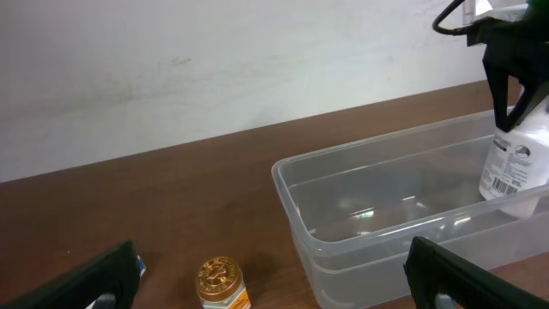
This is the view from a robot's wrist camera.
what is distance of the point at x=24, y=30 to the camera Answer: around 472 mm
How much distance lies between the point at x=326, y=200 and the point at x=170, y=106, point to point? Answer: around 404 mm
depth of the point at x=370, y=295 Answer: around 237 mm
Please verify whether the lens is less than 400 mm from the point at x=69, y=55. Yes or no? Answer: no
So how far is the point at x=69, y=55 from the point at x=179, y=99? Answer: around 204 mm
